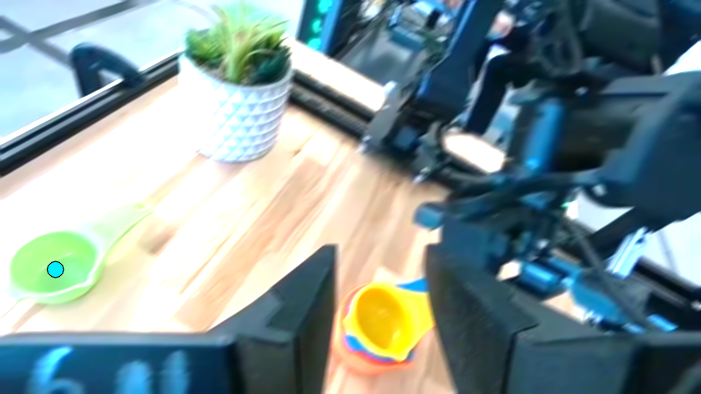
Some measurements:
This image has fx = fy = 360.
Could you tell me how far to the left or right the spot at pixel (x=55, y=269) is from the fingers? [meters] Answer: 0.292 left
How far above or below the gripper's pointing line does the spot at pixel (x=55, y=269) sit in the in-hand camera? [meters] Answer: 0.119 down
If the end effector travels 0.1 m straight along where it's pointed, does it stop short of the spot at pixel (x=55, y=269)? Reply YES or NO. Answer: YES
